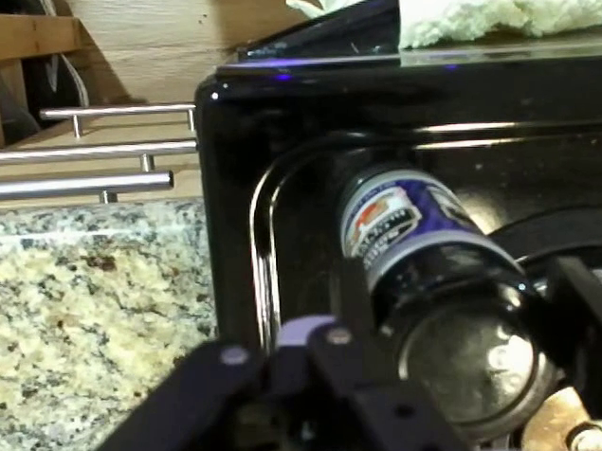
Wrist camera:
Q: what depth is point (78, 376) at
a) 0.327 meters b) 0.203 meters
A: a)
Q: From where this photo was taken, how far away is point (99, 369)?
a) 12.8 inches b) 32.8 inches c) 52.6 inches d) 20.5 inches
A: a)
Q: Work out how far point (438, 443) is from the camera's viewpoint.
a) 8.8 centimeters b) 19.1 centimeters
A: a)
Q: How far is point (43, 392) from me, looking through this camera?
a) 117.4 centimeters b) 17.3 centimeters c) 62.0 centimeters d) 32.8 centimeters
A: d)
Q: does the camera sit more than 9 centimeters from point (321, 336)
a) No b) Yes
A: b)
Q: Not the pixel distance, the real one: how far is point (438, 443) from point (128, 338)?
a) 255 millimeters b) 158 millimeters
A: a)
